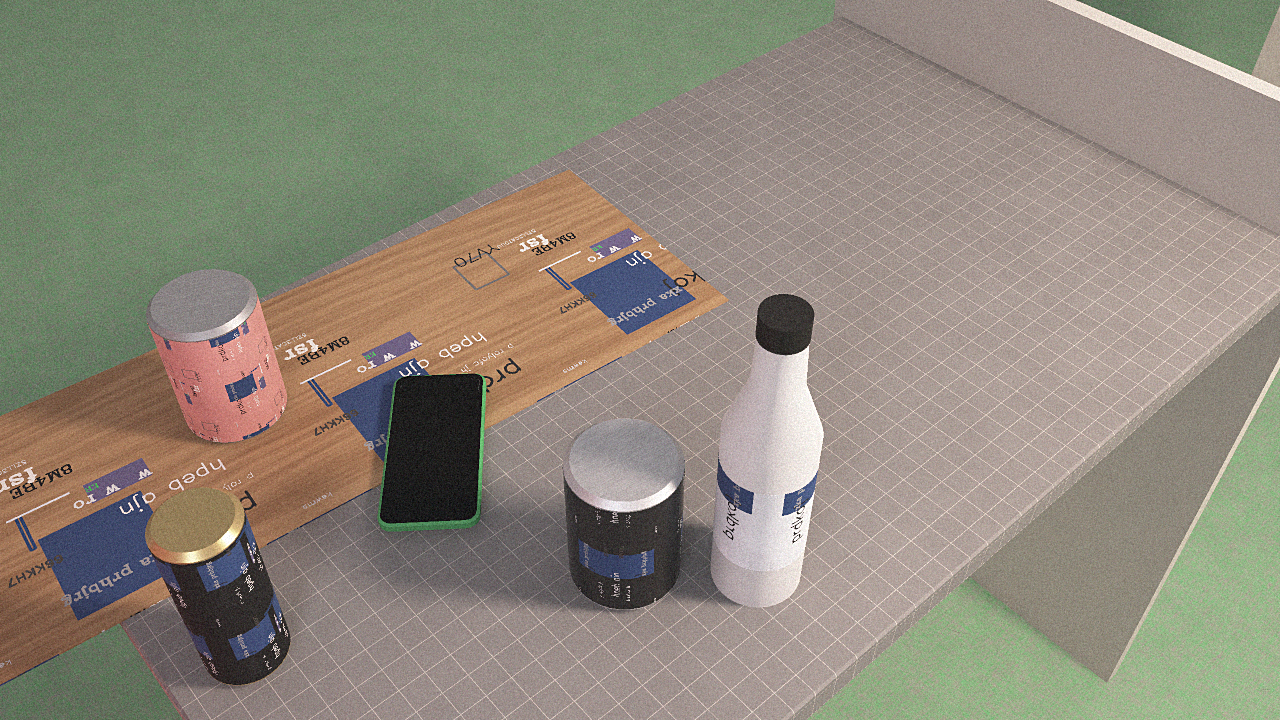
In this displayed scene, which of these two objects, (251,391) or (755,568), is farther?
(251,391)

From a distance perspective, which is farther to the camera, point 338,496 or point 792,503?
point 338,496

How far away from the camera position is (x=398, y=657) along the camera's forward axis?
2.445 ft

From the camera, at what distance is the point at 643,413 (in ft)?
2.934

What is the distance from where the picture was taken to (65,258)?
82.94 inches

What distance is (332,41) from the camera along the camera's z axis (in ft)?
8.673

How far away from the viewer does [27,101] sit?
2.467 metres

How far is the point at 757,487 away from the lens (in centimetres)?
68.9

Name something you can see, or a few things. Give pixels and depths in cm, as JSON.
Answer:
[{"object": "can", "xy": [218, 354], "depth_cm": 80.7}]

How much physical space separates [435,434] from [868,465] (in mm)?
314

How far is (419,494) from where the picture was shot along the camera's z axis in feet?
2.710

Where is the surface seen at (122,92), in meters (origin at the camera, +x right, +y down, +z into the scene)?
(-1.084, -0.560, 2.493)

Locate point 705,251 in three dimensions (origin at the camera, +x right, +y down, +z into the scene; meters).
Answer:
(0.057, -0.094, 1.031)

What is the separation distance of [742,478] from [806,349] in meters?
0.095

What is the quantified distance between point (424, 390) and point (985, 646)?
0.961 m

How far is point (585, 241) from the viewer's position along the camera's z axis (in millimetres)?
1038

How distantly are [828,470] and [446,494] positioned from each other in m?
0.271
